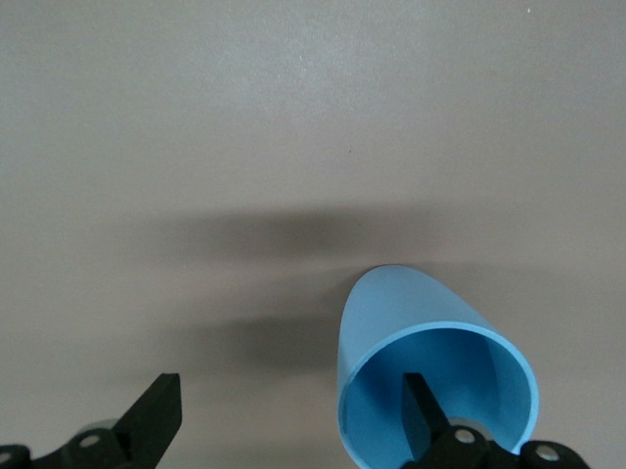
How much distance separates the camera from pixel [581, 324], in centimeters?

25.3cm

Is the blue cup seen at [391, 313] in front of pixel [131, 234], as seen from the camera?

yes

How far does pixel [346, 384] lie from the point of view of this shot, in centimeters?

14.6cm

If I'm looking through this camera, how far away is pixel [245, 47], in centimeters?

20.4cm

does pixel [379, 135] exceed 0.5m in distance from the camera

no

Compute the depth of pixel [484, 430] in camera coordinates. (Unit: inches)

5.6in

